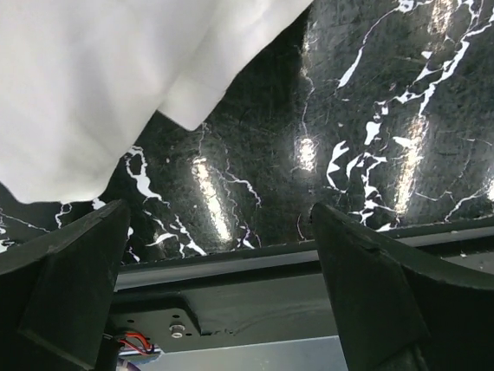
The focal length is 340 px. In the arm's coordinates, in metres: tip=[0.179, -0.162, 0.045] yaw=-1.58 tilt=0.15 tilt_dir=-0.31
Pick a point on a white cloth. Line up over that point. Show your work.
White cloth: pixel (69, 46)
Where the gripper would land: (219, 155)
Gap right in the image ≈ -0.055 m
Gap up in the image ≈ 0.066 m
Image right, in the arm's axes = (cos(yaw), sin(yaw)) = (cos(-1.58), sin(-1.58)) = (-0.009, -1.000)
Image up, in the arm's axes = (-sin(yaw), cos(yaw)) = (1.000, -0.009)
Move = gap right · image right + gap up · image up = -0.055 · (-0.009, -1.000) + 0.066 · (1.000, -0.009) = (0.066, 0.054) m
Goal = tip + move = (0.179, -0.162) + (0.066, 0.054) = (0.245, -0.108) m
Distance to move = √(0.066² + 0.054²) = 0.085 m
Already lined up (within 0.02 m)? 0.085 ≥ 0.02, so no
